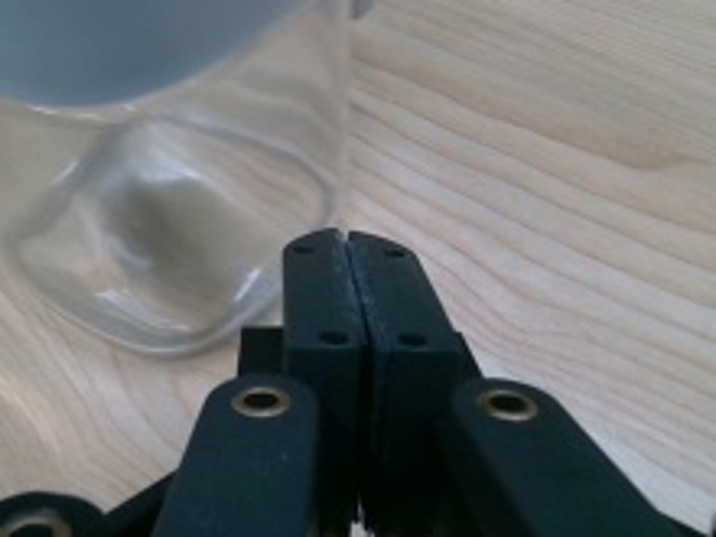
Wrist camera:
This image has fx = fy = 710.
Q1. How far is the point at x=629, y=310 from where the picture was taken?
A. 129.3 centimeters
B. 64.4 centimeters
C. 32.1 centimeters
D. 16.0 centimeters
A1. D

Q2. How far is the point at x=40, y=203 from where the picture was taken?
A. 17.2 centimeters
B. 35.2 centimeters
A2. A

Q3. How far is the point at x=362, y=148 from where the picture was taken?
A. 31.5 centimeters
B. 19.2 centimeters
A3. B

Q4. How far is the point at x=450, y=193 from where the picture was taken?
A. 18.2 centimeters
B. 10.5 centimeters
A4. A

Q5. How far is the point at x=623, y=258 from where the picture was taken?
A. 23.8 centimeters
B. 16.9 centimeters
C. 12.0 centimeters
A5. B

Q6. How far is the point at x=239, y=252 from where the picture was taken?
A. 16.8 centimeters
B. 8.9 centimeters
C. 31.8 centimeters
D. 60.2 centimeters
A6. A

